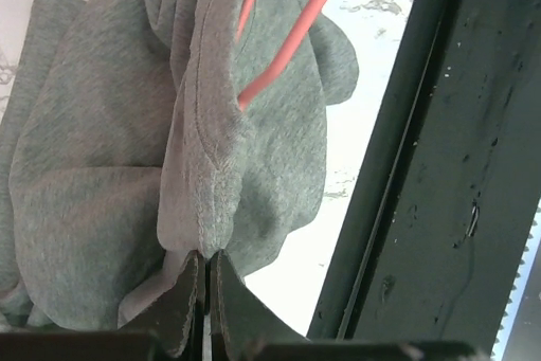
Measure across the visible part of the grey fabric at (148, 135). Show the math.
True size ~ 20.4 cm
Endpoints: (12, 96), (322, 187)
Apparent size = sqrt((322 - 12)**2 + (187 - 96)**2) = 323 px
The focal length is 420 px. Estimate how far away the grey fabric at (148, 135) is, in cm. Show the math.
Depth = focal length * true size / apparent size = 420 * 20.4 / 323 = 26.5 cm
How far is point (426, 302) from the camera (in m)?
0.314
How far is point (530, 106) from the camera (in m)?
0.318
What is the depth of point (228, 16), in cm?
16.8
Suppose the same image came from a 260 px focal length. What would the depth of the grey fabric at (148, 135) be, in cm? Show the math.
Depth = focal length * true size / apparent size = 260 * 20.4 / 323 = 16.4 cm
